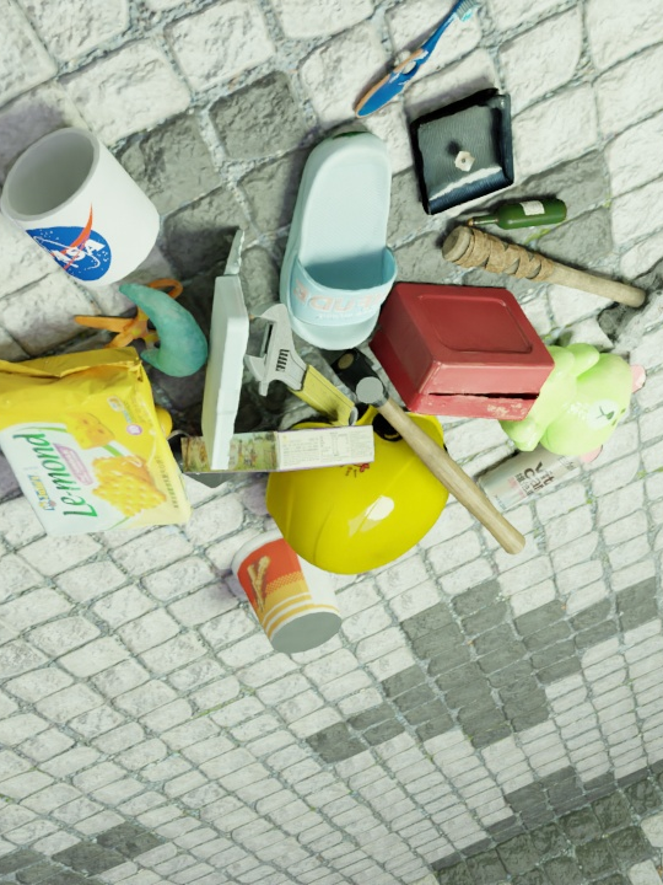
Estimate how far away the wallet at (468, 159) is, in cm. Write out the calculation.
Edges: (415, 168), (512, 132)
True size across the view ≈ 9.4 cm
Apparent size = √((512 − 415)² + (168 − 132)²) = 103 px
Focal length ≈ 1130 px
Distance from the camera = focal length × true size ÷ apparent size = 1130 × 9.4 ÷ 103 = 103.1 cm
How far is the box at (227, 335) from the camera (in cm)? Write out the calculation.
Edges: (239, 229), (215, 472)
True size across the view ≈ 22.8 cm
Apparent size = √((239 − 215)² + (472 − 229)²) = 244 px
Distance from the camera = focal length × true size ÷ apparent size = 1130 × 22.8 ÷ 244 = 105.6 cm
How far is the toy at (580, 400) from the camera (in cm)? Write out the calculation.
Edges: (592, 345), (525, 452)
True size across the view ≈ 14.8 cm
Apparent size = √((592 − 525)² + (452 − 345)²) = 126 px
Distance from the camera = focal length × true size ÷ apparent size = 1130 × 14.8 ÷ 126 = 132.7 cm
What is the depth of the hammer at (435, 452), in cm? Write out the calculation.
Edges: (338, 350), (515, 553)
True size across the view ≈ 29.1 cm
Apparent size = √((515 − 338)² + (553 − 350)²) = 269 px
Distance from the camera = focal length × true size ÷ apparent size = 1130 × 29.1 ÷ 269 = 122.2 cm
